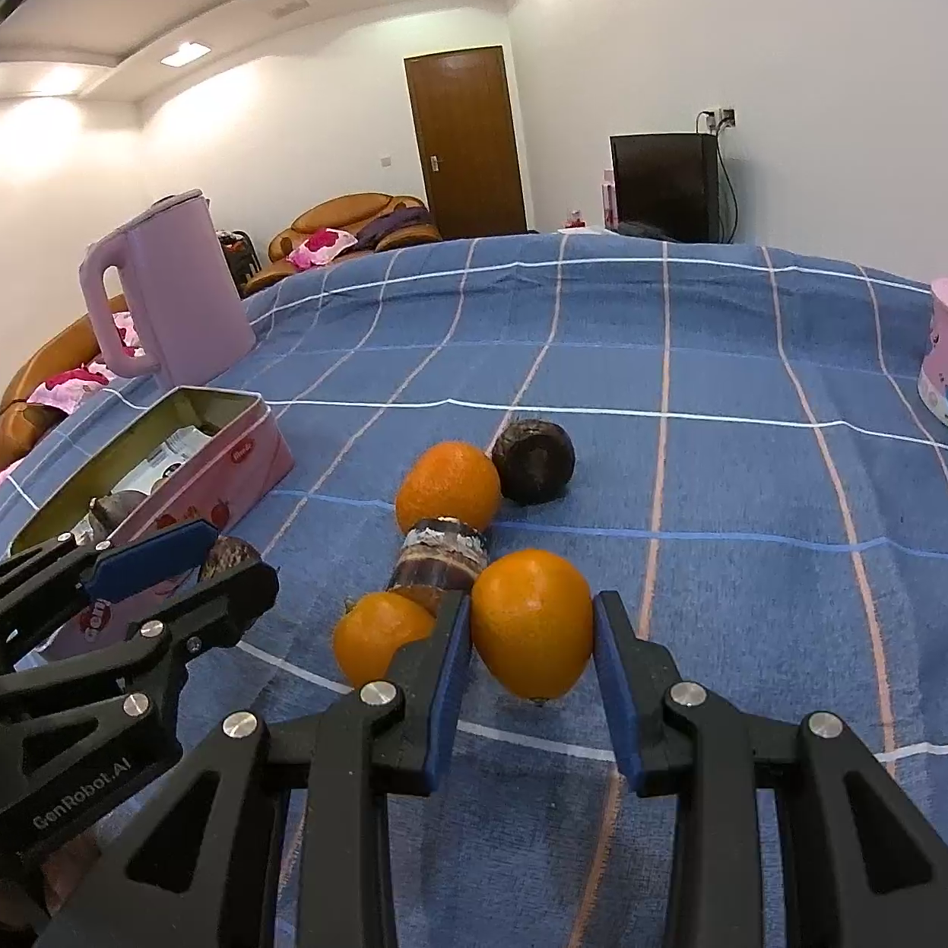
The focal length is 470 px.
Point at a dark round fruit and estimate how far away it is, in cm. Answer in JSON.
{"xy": [532, 455], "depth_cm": 19.8}
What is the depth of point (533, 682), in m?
0.108
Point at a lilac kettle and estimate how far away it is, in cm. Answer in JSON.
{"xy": [186, 308], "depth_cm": 38.0}
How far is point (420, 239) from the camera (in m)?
2.962
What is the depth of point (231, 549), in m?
0.142
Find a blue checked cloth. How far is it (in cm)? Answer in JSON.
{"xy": [778, 510], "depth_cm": 18.5}
